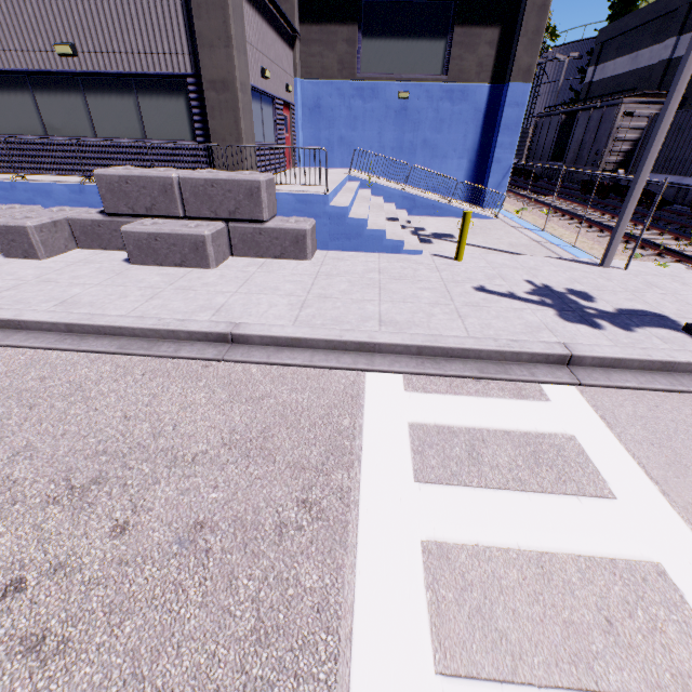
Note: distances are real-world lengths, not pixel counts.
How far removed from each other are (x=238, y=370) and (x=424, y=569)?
3.34m

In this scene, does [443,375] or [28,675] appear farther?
[443,375]

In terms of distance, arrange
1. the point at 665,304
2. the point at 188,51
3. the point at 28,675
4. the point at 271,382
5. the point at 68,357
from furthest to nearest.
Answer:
the point at 188,51 > the point at 665,304 > the point at 68,357 > the point at 271,382 > the point at 28,675

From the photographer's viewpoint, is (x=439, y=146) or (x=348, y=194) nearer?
(x=348, y=194)

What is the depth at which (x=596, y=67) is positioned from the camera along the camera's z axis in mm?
28141

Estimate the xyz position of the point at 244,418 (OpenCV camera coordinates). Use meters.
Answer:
(-1.17, 0.84, 4.00)

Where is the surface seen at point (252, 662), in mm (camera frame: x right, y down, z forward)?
(-579, 1958, 2143)

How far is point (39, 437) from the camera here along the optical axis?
3.67 m

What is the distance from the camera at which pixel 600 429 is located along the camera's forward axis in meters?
4.02

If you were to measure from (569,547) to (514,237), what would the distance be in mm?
11213

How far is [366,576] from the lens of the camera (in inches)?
102

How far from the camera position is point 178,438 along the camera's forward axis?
372cm

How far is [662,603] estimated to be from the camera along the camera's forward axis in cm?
248

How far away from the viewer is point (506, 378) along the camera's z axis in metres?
4.78

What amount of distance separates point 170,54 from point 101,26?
175 cm

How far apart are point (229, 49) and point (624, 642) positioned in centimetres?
1213

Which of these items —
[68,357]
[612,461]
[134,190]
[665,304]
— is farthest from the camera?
[134,190]

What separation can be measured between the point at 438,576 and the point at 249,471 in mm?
1879

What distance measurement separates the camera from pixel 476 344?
5.09 meters

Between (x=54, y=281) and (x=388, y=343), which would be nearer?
(x=388, y=343)

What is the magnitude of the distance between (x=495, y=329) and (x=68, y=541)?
5716 millimetres

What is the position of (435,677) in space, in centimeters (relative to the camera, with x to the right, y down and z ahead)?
(54, 202, 211)

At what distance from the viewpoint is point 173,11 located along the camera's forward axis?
27.6ft
